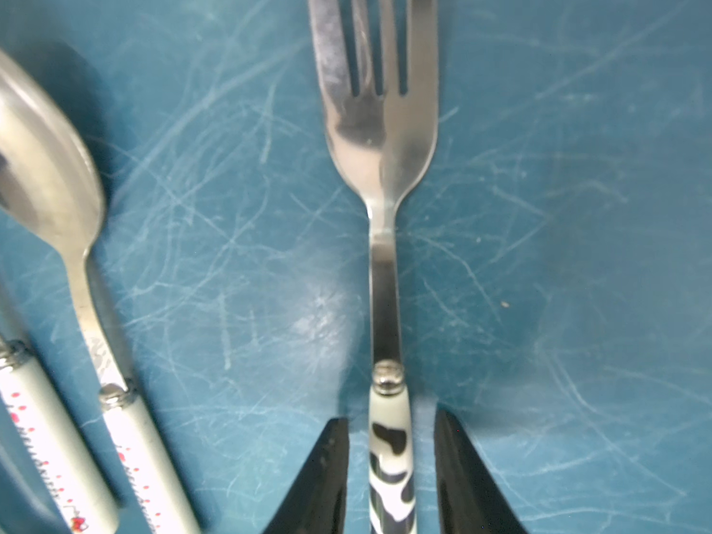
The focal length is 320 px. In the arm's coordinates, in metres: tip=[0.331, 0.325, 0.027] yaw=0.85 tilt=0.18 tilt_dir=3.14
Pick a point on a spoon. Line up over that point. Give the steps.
Spoon: pixel (23, 157)
Where the gripper would land: (389, 435)
Gap right in the picture: about -0.092 m
Gap up in the picture: about 0.073 m
Picture right, in the arm's axes = (cos(yaw), sin(yaw)) = (cos(0.85), sin(0.85)) = (0.660, 0.751)
Picture up, in the arm's axes = (-sin(yaw), cos(yaw)) = (-0.751, 0.660)
Move = gap right * picture right + gap up * picture up = -0.092 * (0.660, 0.751) + 0.073 * (-0.751, 0.660) = (-0.116, -0.021) m
New position = tip + move = (0.331, 0.325) + (-0.116, -0.021) = (0.215, 0.304) m
Length of the move = sqrt((-0.116)^2 + (-0.021)^2) = 0.118 m
Lined up before the move (within 0.02 m)? 0.118 >= 0.02, so no
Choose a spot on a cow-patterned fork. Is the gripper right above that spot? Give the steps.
Cow-patterned fork: pixel (380, 126)
Where the gripper would land: (389, 435)
Gap right in the picture: about -0.003 m
Gap up in the picture: about 0.080 m
Picture right, in the arm's axes = (cos(yaw), sin(yaw)) = (cos(0.85), sin(0.85)) = (0.660, 0.751)
Picture up, in the arm's axes = (-sin(yaw), cos(yaw)) = (-0.751, 0.660)
Move = gap right * picture right + gap up * picture up = -0.003 * (0.660, 0.751) + 0.080 * (-0.751, 0.660) = (-0.062, 0.051) m
New position = tip + move = (0.331, 0.325) + (-0.062, 0.051) = (0.269, 0.376) m
Length of the move = sqrt((-0.062)^2 + 0.051^2) = 0.080 m
Lined up (within 0.02 m)? 0.080 >= 0.02, so no
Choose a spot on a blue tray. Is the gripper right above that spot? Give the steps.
Blue tray: pixel (627, 233)
Where the gripper would land: (389, 435)
Gap right in the picture: about 0.056 m
Gap up in the picture: about 0.057 m
Picture right, in the arm's axes = (cos(yaw), sin(yaw)) = (cos(0.85), sin(0.85)) = (0.660, 0.751)
Picture up, in the arm's axes = (-sin(yaw), cos(yaw)) = (-0.751, 0.660)
Move = gap right * picture right + gap up * picture up = 0.056 * (0.660, 0.751) + 0.057 * (-0.751, 0.660) = (-0.006, 0.080) m
New position = tip + move = (0.331, 0.325) + (-0.006, 0.080) = (0.325, 0.405) m
Length of the move = sqrt((-0.006)^2 + 0.080^2) = 0.080 m
Lined up (within 0.02 m)? 0.080 >= 0.02, so no
